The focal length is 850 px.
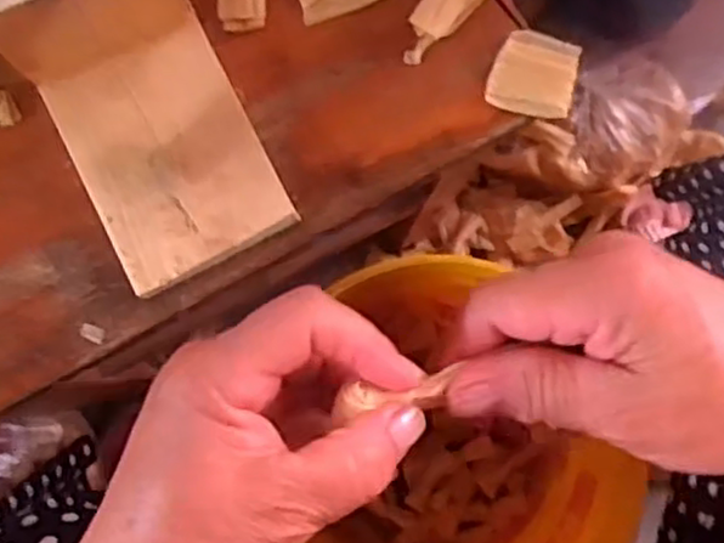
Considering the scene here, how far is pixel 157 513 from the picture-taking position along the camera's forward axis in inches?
9.68

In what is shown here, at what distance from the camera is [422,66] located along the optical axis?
0.386 metres

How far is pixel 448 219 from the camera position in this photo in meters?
0.787

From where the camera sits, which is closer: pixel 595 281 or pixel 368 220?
pixel 595 281

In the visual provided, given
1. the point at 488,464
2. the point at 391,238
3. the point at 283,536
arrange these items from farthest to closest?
the point at 391,238 → the point at 488,464 → the point at 283,536

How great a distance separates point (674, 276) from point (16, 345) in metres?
0.277

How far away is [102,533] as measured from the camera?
0.822ft

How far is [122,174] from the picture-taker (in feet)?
1.204

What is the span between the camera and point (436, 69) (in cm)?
38.5

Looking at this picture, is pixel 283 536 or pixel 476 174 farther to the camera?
pixel 476 174

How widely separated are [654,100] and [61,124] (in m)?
0.561

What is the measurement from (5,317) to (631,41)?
590 mm

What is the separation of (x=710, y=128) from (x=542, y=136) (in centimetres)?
18.9

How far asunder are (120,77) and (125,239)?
0.242 ft

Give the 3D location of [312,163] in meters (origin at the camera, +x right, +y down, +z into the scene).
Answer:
(-0.022, -0.049, 0.382)

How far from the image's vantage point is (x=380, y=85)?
1.270ft

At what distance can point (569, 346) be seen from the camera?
267mm

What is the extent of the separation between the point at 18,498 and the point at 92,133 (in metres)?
0.198

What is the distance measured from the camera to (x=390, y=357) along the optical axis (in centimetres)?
26.8

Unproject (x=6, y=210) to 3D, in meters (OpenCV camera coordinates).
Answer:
(-0.162, -0.028, 0.384)

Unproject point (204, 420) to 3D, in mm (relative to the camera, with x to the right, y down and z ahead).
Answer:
(-46, 43, 249)

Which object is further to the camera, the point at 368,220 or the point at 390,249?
the point at 390,249

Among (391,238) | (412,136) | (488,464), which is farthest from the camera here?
(391,238)
